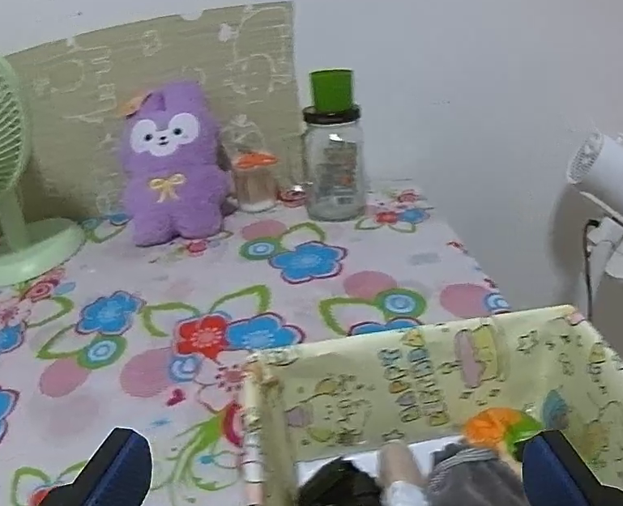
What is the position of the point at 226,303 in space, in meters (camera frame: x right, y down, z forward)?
(-0.084, 0.049, 0.486)

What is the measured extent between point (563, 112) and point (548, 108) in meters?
0.031

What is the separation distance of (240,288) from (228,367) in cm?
12.4

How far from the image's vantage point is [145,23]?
0.627 meters

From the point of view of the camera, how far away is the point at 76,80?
648 mm

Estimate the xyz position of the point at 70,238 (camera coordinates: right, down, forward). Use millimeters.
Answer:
(-337, -26, 643)

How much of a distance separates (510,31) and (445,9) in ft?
0.374

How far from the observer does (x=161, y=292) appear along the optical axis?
51.4 cm

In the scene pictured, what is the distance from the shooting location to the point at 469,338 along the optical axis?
0.265m

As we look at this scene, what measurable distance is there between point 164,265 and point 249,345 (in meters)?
0.203

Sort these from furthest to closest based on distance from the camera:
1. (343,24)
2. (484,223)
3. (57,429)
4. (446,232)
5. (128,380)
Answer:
(484,223) > (343,24) > (446,232) > (128,380) > (57,429)

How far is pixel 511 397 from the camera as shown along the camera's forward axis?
285 millimetres

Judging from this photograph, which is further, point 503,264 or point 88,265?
point 503,264

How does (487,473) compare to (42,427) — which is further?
(42,427)

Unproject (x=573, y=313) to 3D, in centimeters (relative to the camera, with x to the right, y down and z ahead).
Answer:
(15.5, 3.4, 26.5)

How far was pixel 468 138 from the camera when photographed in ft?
2.473

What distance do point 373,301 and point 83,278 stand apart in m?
0.351

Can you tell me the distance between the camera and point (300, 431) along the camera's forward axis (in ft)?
0.903

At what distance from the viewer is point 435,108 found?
28.69 inches

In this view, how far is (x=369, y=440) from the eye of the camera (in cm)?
28.4

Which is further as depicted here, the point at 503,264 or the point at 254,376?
the point at 503,264

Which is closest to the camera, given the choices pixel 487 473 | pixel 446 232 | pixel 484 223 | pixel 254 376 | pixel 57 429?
pixel 487 473

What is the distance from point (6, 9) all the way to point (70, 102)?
0.622 feet
